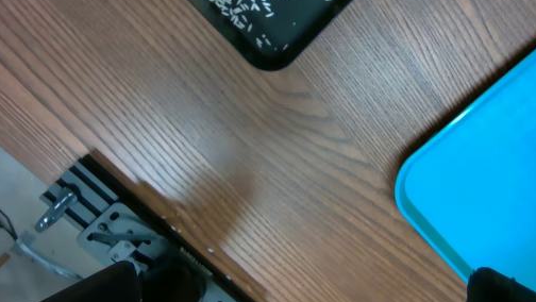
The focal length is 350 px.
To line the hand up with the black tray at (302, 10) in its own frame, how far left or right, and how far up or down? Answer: left: 0.3 cm, up: 5.7 cm
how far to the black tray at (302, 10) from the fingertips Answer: 25.8 cm
